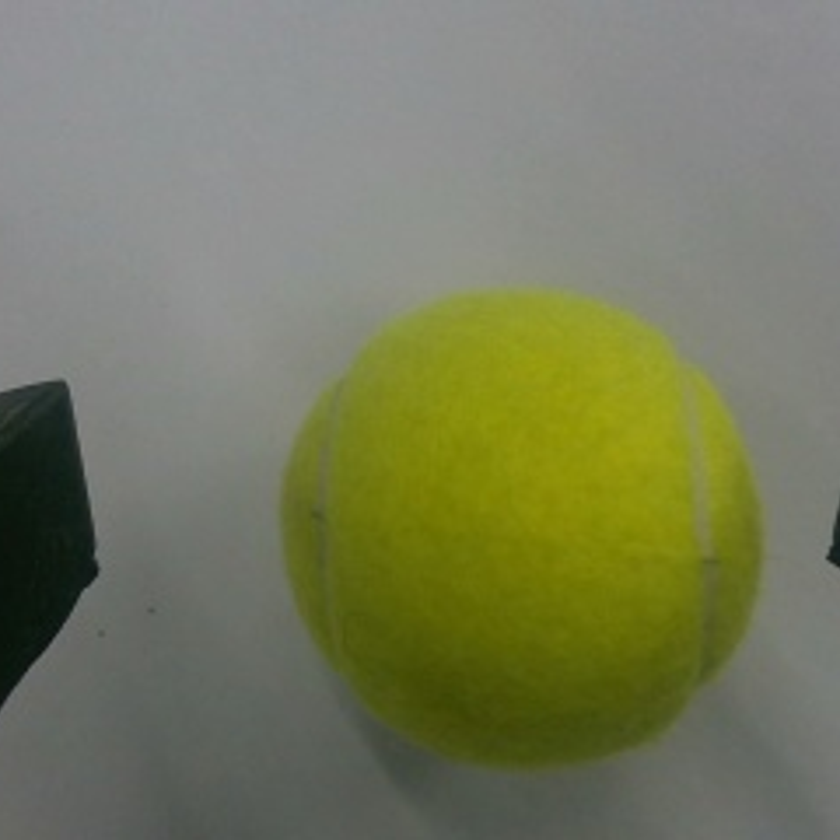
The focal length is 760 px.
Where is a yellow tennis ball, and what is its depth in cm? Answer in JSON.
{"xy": [523, 526], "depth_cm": 8.0}
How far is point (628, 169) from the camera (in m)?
0.156
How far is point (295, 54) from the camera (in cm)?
16.3
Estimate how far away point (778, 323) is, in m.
0.150
